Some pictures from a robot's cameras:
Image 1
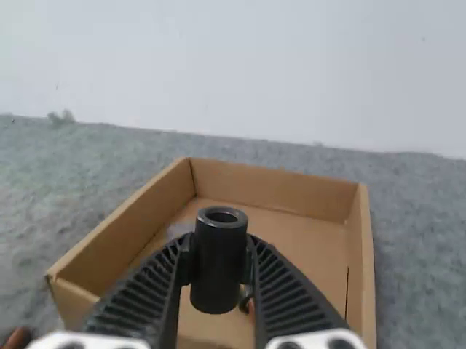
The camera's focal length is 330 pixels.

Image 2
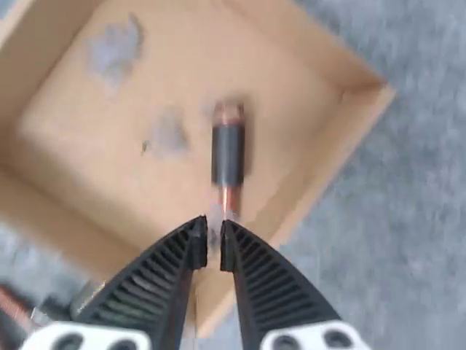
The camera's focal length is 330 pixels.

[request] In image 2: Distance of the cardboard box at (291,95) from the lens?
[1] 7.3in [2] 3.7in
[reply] 1
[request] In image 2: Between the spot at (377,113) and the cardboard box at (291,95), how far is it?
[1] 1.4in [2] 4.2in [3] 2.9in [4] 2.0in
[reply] 4
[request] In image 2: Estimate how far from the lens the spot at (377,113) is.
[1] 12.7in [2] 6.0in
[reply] 2
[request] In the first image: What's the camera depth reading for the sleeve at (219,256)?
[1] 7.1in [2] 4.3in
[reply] 2
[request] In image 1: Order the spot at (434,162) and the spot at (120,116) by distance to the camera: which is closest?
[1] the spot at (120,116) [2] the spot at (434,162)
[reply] 2
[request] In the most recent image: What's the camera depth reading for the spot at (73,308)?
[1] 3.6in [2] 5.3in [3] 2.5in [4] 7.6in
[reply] 4
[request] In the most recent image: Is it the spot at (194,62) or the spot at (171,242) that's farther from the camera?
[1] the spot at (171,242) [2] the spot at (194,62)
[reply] 2
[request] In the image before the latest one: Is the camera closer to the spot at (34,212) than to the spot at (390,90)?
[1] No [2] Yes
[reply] 2
